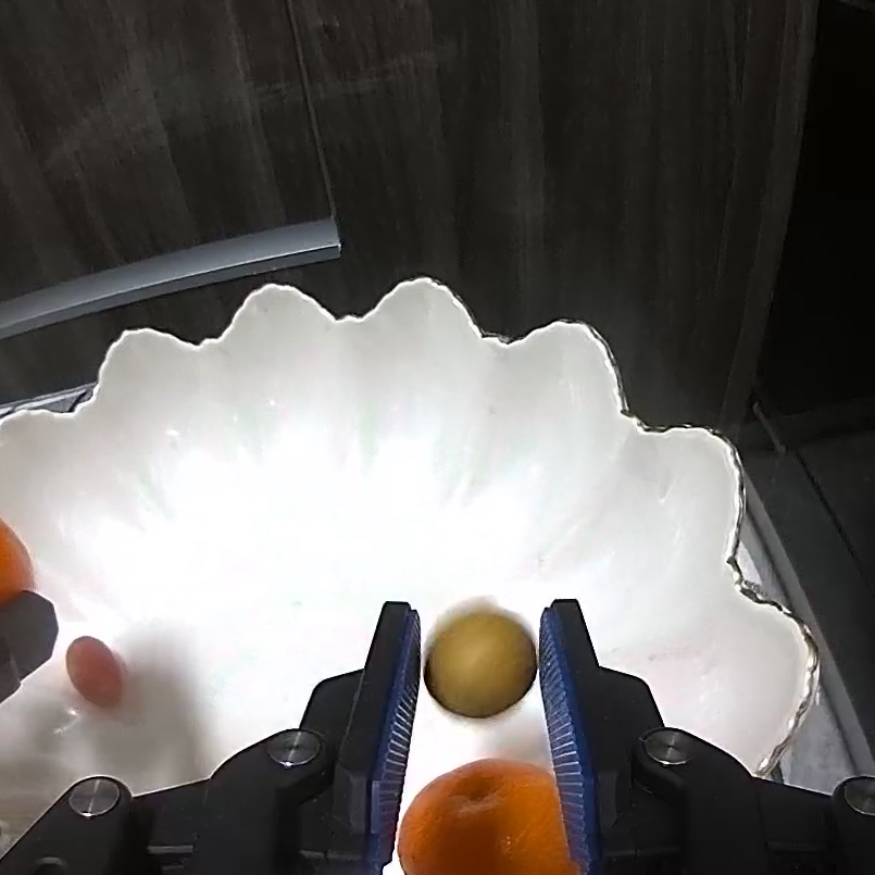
How wide does the small tan round fruit located at (478, 655) measure, in mm? Return JSON.
Answer:
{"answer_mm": 19}
Depth check: which is nearer the camera, the white scalloped bowl located at (225, 519) or the small tan round fruit located at (478, 655)? Return JSON.
Answer:
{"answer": "small tan round fruit"}
